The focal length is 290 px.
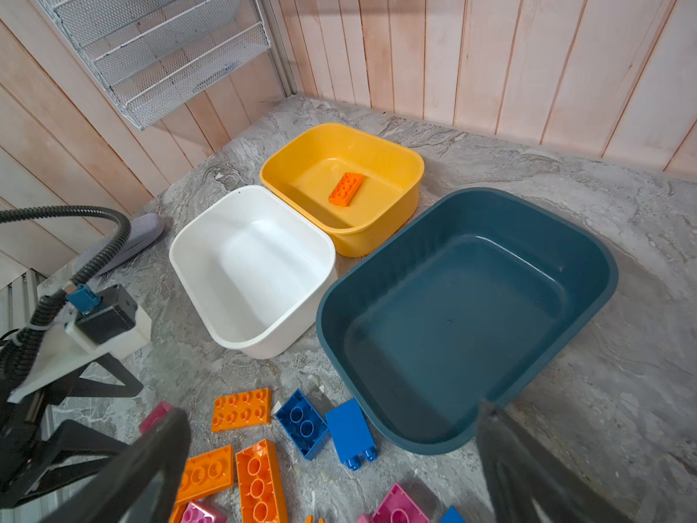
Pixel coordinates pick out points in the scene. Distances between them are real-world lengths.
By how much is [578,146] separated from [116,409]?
2.323 ft

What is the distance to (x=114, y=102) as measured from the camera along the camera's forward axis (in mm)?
548

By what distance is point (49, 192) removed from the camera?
550 millimetres

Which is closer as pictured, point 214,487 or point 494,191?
point 214,487

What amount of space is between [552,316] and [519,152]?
252 millimetres

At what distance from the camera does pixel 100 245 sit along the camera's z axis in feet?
1.65

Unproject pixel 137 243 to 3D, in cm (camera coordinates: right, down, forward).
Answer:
(-38.3, -3.1, 50.2)

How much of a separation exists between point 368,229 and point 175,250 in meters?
0.27

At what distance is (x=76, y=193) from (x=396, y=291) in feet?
2.30

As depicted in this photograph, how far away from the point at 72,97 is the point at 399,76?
2.069ft

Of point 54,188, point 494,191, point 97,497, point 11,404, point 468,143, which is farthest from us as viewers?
point 54,188

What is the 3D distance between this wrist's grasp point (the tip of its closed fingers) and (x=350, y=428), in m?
0.18

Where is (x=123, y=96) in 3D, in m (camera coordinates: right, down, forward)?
(-0.416, -0.285, 0.506)

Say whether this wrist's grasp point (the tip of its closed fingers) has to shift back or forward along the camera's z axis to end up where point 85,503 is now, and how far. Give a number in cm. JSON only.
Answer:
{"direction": "back", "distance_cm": 3.9}

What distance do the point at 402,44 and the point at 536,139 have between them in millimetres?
276

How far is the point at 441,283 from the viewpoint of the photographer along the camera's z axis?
1.126 feet

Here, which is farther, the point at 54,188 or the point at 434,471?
the point at 54,188

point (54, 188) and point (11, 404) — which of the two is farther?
point (54, 188)

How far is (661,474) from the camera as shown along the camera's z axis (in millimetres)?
228

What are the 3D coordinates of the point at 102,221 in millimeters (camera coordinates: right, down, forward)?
(-572, -86, 636)

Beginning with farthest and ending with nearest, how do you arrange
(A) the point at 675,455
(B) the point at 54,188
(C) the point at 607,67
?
1. (B) the point at 54,188
2. (C) the point at 607,67
3. (A) the point at 675,455

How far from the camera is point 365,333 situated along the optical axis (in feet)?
1.08

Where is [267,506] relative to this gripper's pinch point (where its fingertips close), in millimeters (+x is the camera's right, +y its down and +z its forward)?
(-60, 142, 146)

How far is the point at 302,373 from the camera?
323 mm

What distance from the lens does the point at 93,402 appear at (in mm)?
356

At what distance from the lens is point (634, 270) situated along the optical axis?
1.030 feet

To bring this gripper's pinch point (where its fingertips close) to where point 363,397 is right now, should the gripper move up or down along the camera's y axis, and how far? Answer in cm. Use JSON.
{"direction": "down", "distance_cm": 5.3}
